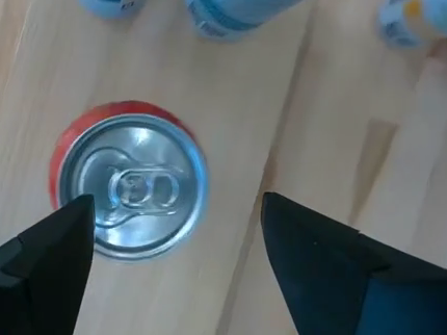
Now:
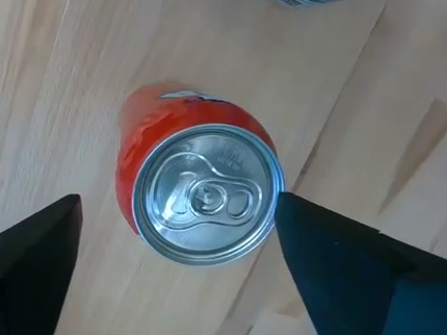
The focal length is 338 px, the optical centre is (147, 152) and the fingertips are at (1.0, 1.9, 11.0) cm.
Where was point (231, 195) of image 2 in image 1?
[155, 182]
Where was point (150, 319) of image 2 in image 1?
out of view
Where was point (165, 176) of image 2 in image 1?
[88, 171]
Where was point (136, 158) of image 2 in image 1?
[59, 159]
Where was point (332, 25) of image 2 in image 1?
[259, 53]
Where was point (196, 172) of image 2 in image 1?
[118, 165]
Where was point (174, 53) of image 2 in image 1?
[116, 89]
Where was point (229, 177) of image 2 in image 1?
[150, 165]
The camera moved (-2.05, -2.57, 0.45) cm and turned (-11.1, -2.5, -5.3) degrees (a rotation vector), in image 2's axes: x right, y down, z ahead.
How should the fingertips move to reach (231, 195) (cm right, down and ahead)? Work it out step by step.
Same point in image 1: (155, 182)
Lens distortion: small
With the camera's turn undone = (155, 182) rotated by (11.1, 2.5, 5.3) degrees = (170, 118)
Disparity in y = 118 − 195 = -77 px
Pixels from centre = 118 − 152 = -34 px
Depth = (focal length × move down − pixels from centre × move ahead) ÷ disparity = (338 × (-2.57) − (-34) × 0.45) ÷ (-77) = (-868.66 − (-15.3)) ÷ (-77) = -853.36 ÷ (-77) = 11.1 cm
Right of the camera = (x − centre x) × depth ÷ focal length = (231 − 147) × 11.1 ÷ 338 = 2.8 cm
Down from the camera = (y − centre y) × depth ÷ focal length = (195 − 152) × 11.1 ÷ 338 = 1.4 cm
Offset = (right, down, depth) − fingertips = (2.8, 1.4, 11.1) − (1.0, 1.9, 11.0) = (1.8, -0.5, 0.1) cm
Between the fingers? yes
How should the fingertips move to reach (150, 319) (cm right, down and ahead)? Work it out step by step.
Same point in image 1: out of view, so can't triangulate
Depth by eye ≈ 28.1 cm
Right of the camera = (x − centre x) × depth ÷ focal length = (150 − 147) × 28.1 ÷ 338 = 0.2 cm
Down from the camera = (y − centre y) × depth ÷ focal length = (319 − 152) × 28.1 ÷ 338 = 13.9 cm
Offset = (right, down, depth) − fingertips = (0.2, 13.9, 28.1) − (1.0, 1.9, 11.0) = (-0.8, 12.0, 17.1) cm
Between the fingers? no
